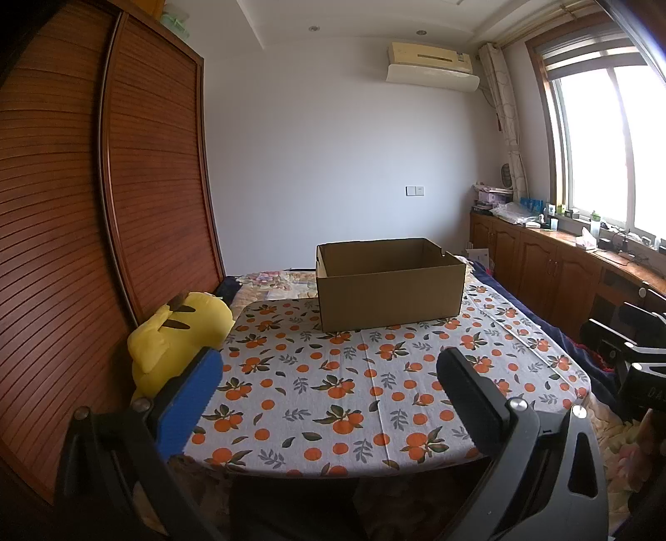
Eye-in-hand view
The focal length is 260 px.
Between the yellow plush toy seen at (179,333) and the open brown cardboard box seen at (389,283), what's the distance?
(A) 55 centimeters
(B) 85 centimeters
(A)
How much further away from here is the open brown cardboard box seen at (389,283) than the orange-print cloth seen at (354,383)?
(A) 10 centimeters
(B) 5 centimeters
(A)
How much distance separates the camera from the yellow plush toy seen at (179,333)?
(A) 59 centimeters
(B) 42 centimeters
(A)
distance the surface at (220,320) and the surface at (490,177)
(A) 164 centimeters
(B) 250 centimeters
(B)
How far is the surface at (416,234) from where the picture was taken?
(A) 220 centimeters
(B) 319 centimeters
(A)
